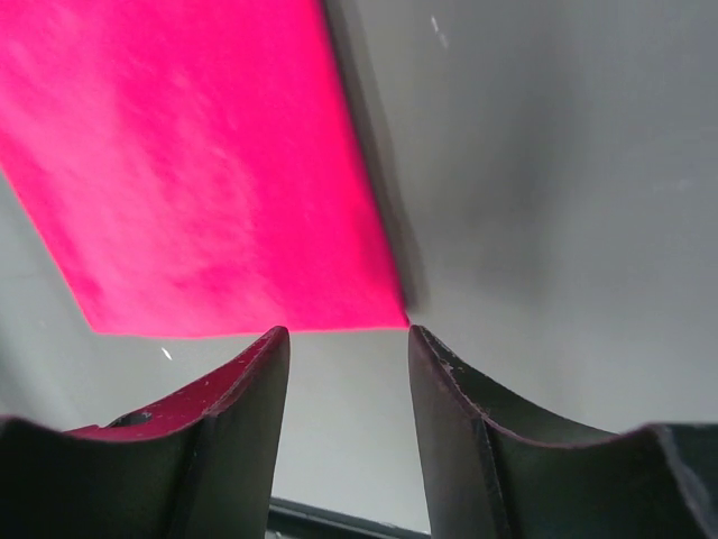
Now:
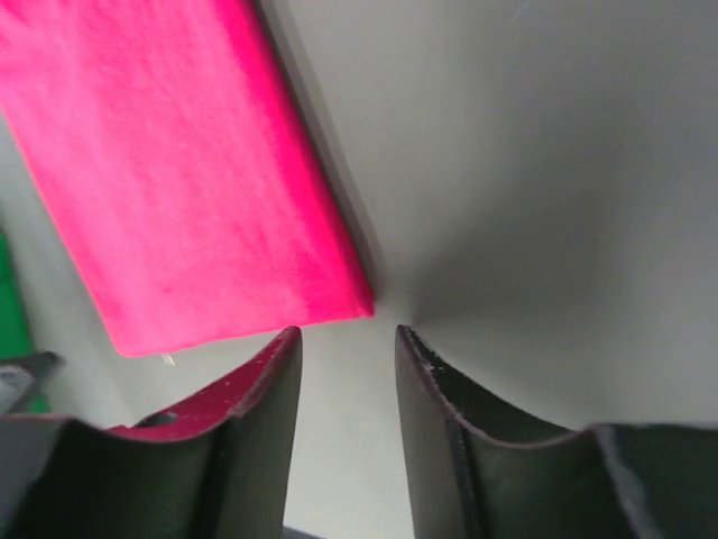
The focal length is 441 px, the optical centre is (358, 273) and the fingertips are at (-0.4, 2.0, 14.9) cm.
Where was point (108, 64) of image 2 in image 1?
[140, 58]
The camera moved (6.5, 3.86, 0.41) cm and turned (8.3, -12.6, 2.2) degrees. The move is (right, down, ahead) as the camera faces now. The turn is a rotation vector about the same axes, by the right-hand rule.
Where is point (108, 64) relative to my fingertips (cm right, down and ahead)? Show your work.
Match in image 1: (140, 58)
Lens distortion: small
Corrected for the turn = (140, 58) rotated by (-8.3, 12.6, -2.2) degrees = (253, 151)
Parallax in x = 253 - 108 = 145 px
Pixels from centre = 253 - 358 = -105 px
Depth = (focal length × move right - pixels from centre × move ahead) / parallax = (441 × 6.5 - (-105) × 0.41) / 145 = (2866.5 - (-43.05)) / 145 = 2909.55 / 145 = 20.1 cm
Right of the camera ≈ -11.6 cm
Down from the camera ≈ -9.6 cm
Offset = (right, down, depth) - fingertips = (-11.6, -9.6, 20.1) - (-0.4, 2.0, 14.9) = (-11.2, -11.6, 5.2) cm
Would closing now pinch that exact spot? no
